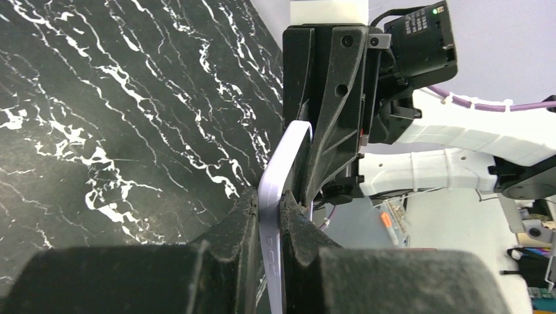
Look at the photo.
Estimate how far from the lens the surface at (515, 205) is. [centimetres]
Roughly 74.0 cm.
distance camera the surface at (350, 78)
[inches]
7.5 in, roughly.
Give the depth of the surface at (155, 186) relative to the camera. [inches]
14.9 in or so.
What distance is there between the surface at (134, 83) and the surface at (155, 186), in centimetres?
They're about 14.7 cm apart.
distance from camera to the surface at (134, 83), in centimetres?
The depth is 39.1 cm.
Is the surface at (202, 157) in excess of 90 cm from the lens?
no
